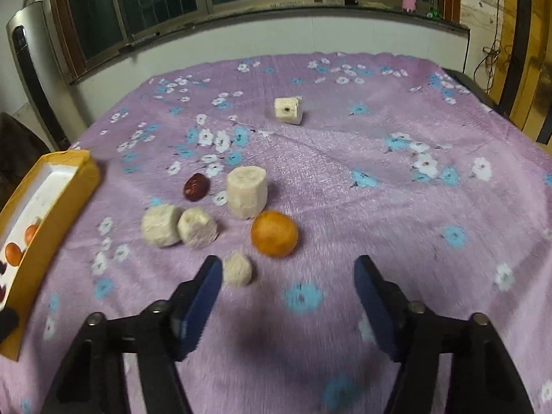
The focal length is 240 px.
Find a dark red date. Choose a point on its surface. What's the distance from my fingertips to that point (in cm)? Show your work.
Where the fingertips would meet: at (289, 265), depth: about 12.9 cm
Dark red date: at (196, 186), depth: about 20.1 cm
Forward = object depth - fingertip depth = 20.1 - 12.9 = 7.2 cm
Right of the fingertips: about -8.1 cm
Down from the fingertips: about -4.8 cm
Distance = sqrt(forward^2 + right^2 + down^2) = sqrt(7.2^2 + (-8.1)^2 + (-4.8)^2) = 11.9 cm
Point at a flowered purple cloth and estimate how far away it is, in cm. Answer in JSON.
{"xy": [406, 196], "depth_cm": 18.0}
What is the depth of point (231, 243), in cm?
17.0
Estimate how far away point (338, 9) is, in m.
0.80
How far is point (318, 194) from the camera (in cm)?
19.3
